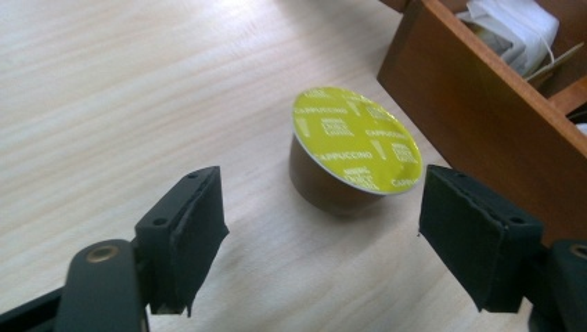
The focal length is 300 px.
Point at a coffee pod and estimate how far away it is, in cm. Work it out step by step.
Pixel: (355, 158)
Edges: (291, 151), (418, 151)
Apparent size = 418 − 291 = 127 px
True size ≈ 4.8 cm
Depth = focal length × true size ÷ apparent size = 300 × 4.8 ÷ 127 = 11.3 cm
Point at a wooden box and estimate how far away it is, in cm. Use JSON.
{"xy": [494, 122], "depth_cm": 11.4}
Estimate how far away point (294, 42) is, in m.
0.173
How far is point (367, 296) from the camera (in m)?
0.122
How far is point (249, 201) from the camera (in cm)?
13.4
